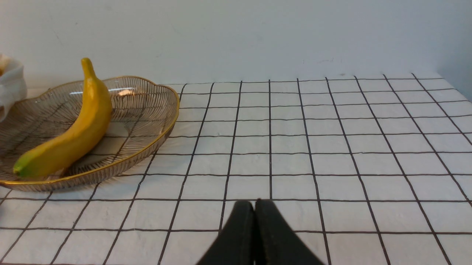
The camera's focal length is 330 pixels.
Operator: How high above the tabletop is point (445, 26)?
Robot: 7.9 centimetres
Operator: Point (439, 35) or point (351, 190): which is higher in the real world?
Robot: point (439, 35)
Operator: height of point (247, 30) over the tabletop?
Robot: 8.6 centimetres
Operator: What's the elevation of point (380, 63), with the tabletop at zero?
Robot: 2.0 centimetres
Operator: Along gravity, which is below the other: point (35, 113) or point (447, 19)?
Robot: point (35, 113)
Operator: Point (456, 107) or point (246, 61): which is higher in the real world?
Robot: point (246, 61)
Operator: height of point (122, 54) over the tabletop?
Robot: 5.4 centimetres
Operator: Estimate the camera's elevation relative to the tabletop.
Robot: 24.7 centimetres
